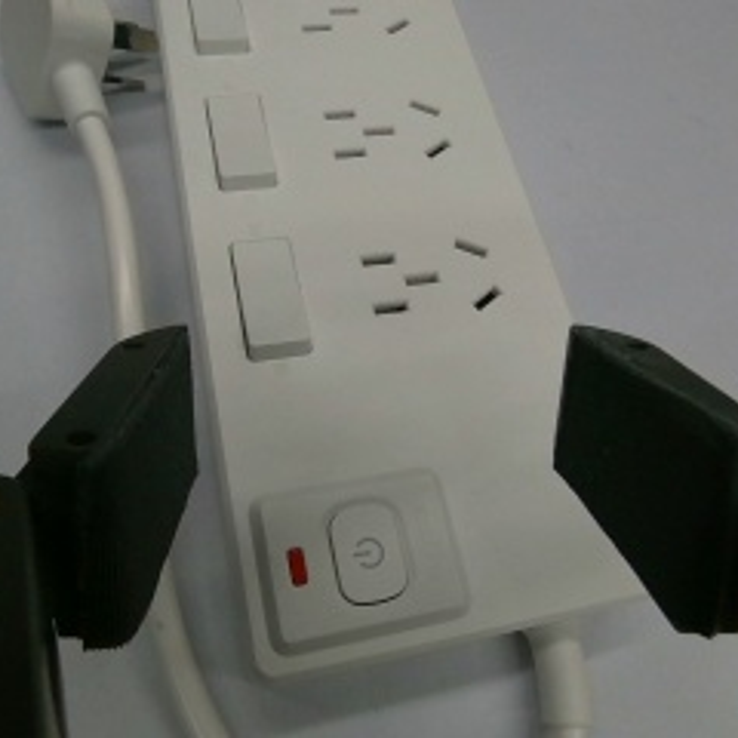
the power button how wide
1.3 centimetres
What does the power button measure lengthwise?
1.9 centimetres
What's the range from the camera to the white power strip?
14.7 centimetres
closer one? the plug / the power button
the power button
